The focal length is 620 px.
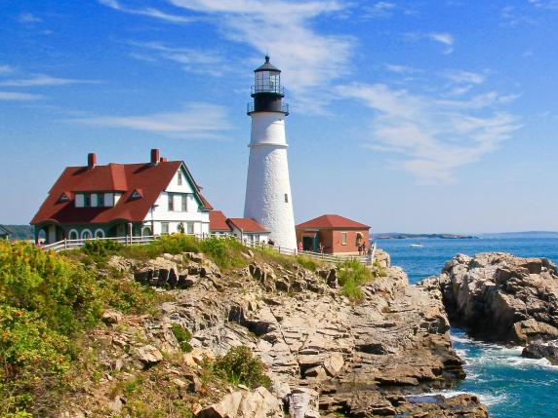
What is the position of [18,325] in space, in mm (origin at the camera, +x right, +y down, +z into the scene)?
(-5036, 2322, 12662)

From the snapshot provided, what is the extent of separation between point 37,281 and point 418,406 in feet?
54.1

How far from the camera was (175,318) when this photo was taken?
26.7m

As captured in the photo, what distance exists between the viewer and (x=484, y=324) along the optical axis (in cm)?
4712

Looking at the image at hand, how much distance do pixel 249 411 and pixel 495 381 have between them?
21900mm

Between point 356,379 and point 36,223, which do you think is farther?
point 36,223

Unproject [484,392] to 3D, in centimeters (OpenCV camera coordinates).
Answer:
(1055, 946, 3028)

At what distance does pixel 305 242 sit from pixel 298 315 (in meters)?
23.6

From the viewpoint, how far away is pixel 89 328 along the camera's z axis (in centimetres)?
1682

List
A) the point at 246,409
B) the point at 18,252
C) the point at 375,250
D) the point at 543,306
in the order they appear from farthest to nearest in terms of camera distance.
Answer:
the point at 375,250, the point at 543,306, the point at 18,252, the point at 246,409

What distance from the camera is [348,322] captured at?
37.6 metres

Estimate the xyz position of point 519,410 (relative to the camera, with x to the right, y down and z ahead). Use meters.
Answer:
(11.15, 9.39, 27.05)

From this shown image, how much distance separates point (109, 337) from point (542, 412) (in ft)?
66.4

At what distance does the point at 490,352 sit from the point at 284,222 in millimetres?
18083

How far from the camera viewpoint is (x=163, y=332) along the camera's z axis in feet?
67.4

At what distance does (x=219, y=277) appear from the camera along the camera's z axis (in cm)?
3304

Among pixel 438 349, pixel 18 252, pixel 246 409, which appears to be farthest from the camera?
pixel 438 349

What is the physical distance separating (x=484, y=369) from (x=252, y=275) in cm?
1495

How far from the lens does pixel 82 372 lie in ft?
45.9

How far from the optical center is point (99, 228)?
40214 mm

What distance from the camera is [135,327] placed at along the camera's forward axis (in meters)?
18.1

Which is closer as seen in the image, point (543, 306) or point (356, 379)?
point (356, 379)
